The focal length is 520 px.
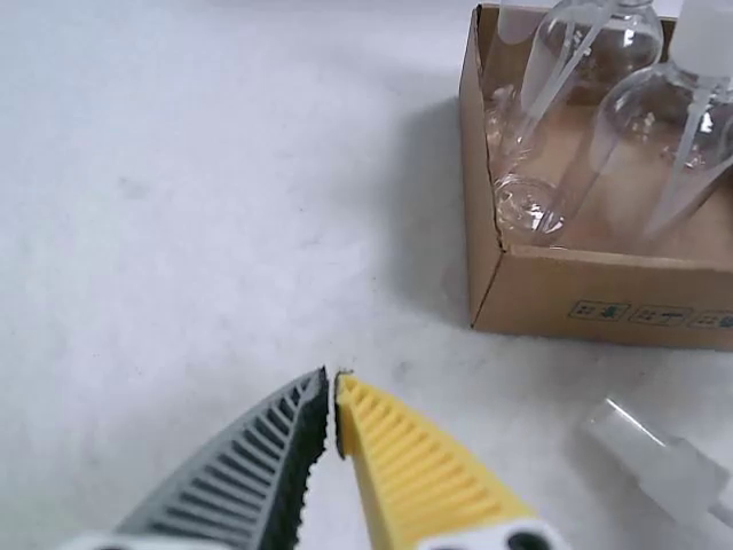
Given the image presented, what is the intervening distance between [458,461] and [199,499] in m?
0.05

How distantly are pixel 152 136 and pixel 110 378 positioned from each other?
167mm

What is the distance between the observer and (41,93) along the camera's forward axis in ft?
1.18

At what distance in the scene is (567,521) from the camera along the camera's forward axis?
0.22m

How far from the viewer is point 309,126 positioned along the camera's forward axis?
34.2 centimetres

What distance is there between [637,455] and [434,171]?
0.624 feet

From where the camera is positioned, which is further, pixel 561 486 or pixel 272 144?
pixel 272 144

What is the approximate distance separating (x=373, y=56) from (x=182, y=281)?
222mm

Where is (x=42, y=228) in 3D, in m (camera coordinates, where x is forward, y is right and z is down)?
(0.294, -0.184, -0.027)

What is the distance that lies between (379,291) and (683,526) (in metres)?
0.17

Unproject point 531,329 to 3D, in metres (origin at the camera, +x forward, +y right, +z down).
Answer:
(0.260, 0.082, 0.026)

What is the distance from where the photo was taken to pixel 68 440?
22.9 cm

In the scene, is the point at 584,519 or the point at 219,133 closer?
the point at 584,519

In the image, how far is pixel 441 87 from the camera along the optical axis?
0.37 metres

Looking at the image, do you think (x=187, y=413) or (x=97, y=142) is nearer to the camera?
(x=187, y=413)

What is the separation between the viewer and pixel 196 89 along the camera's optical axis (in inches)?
14.23

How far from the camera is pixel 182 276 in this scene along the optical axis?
10.96 inches

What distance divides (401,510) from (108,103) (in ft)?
1.18

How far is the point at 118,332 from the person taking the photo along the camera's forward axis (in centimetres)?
25.9

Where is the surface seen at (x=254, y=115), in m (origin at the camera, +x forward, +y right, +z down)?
(0.348, -0.077, -0.109)

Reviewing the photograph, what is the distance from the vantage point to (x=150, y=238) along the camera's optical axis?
0.29 m
